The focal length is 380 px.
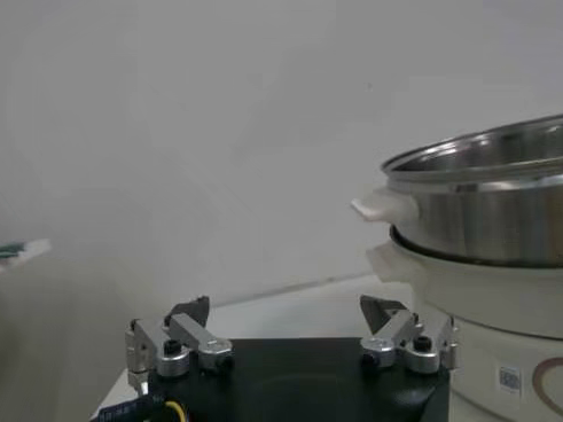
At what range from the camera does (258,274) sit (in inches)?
27.81

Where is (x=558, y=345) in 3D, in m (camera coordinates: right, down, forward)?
(0.198, 0.096, 0.274)

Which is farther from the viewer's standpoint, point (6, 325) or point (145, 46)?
point (6, 325)

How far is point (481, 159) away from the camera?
0.487m

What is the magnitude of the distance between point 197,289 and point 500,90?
2.081 feet

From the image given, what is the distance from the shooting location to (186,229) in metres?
0.692

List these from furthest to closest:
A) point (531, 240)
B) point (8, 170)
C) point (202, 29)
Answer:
point (8, 170), point (202, 29), point (531, 240)

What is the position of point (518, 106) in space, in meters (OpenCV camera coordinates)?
(0.394, -0.174, 0.640)

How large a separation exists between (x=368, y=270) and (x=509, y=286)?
0.421 meters

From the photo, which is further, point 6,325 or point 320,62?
point 6,325

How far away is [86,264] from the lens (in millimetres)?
708

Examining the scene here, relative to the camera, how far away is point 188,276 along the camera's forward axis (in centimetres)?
71.0

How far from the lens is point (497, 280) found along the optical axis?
282 mm

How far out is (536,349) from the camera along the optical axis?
0.923 ft

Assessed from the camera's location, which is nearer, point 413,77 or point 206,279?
point 413,77

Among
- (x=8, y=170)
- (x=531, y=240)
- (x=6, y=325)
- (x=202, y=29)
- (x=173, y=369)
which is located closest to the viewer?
(x=173, y=369)

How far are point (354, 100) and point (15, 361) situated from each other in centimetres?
85.1

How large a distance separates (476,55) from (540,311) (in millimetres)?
497

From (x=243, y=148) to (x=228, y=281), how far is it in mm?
250

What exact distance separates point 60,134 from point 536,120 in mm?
733

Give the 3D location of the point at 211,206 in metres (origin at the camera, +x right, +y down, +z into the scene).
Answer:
(-0.128, -0.007, 0.683)

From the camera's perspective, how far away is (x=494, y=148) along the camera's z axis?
0.485 meters

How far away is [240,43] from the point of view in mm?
627
